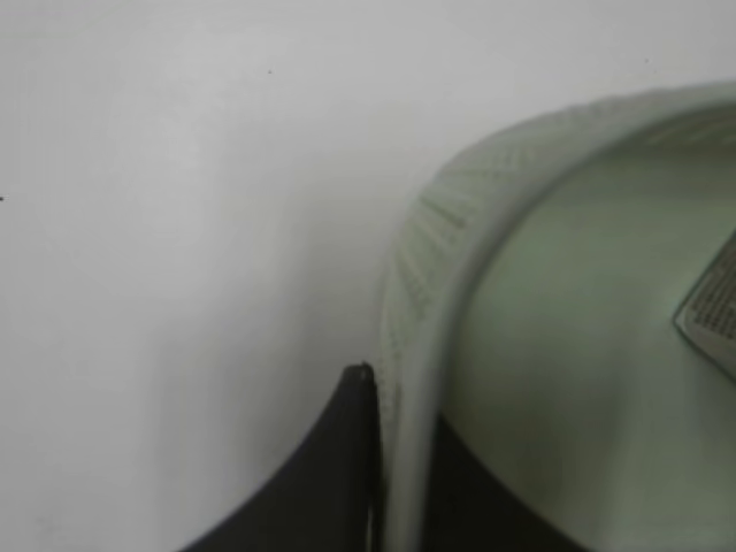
Work out how far the surface at (650,263) is from the surface at (207,130). (Unit: mm)
162 mm

Straight-line distance, the surface at (468,401) to the surface at (590,247)? (Unit: mm)
66 mm

For the surface at (590,247) and the surface at (614,20), whose distance to the camera is larger?
The surface at (614,20)

